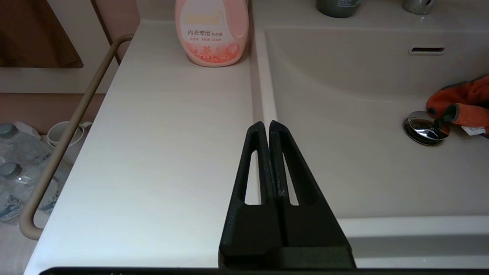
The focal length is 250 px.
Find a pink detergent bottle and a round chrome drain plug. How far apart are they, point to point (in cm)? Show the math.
Pink detergent bottle: at (211, 20), depth ≈ 38.2 cm
Round chrome drain plug: at (425, 130), depth ≈ 42.8 cm
Difference in the image plane ≈ 40.4 cm
Depth difference = 42.8 - 38.2 = 4.6 cm
Total distance = √(difference in the image plane² + depth difference²) = √(40.4² + 4.6²) = 40.7 cm
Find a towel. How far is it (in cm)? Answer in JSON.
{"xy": [457, 105], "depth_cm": 42.9}
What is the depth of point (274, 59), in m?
0.452
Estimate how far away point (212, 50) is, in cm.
42.4
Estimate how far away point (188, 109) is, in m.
0.393
